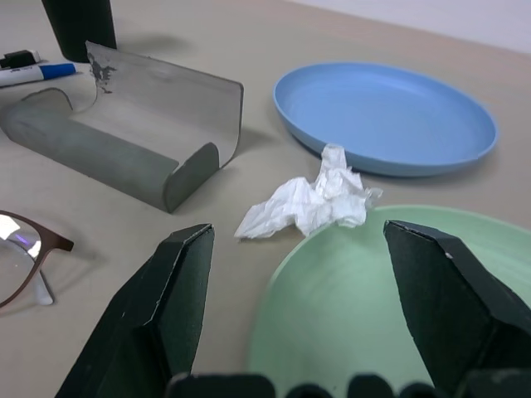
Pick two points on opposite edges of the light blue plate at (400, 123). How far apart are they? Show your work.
Real span ≈ 17.1 cm
Edges: (273, 99), (495, 141)
Span in the image = sqrt((495 - 273)^2 + (141 - 99)^2) = 226 px
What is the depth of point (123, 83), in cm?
27.1
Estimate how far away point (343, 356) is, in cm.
13.7
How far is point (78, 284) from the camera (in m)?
0.157
